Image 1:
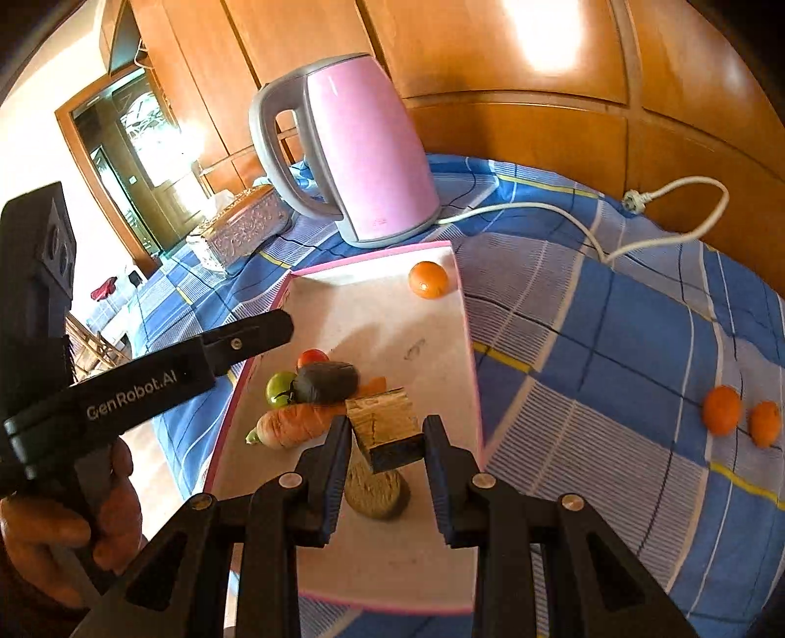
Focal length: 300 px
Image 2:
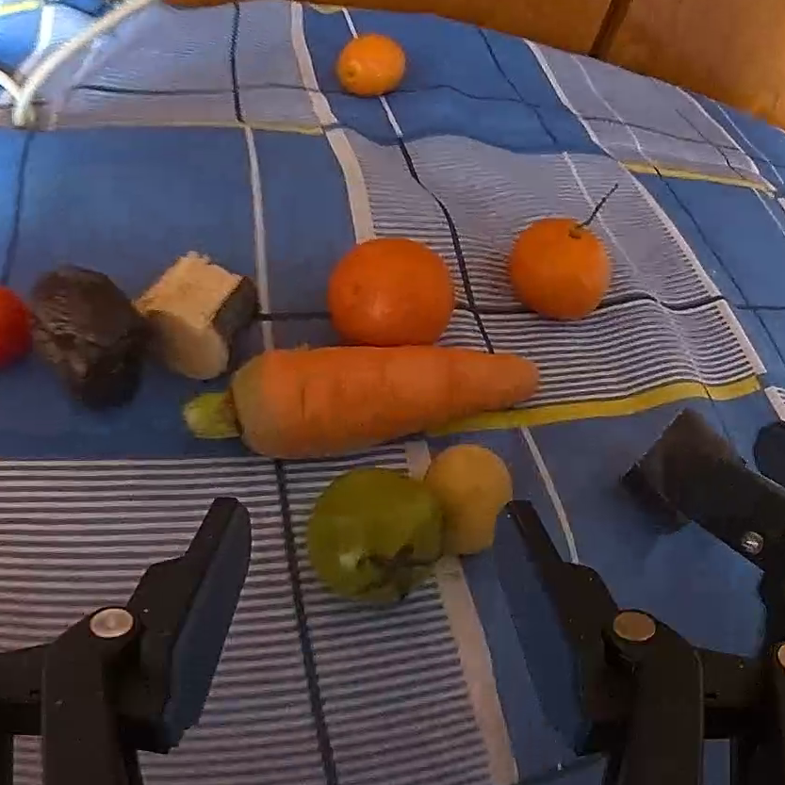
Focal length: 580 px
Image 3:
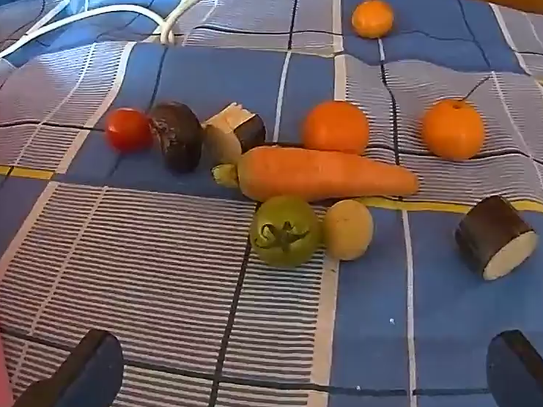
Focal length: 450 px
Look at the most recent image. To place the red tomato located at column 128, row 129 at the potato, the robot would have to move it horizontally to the right in the image.
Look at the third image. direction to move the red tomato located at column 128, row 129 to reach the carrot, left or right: right
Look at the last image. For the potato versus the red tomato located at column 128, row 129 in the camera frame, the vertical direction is down.
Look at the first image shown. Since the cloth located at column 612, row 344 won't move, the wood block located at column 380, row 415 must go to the right in the image to meet it.
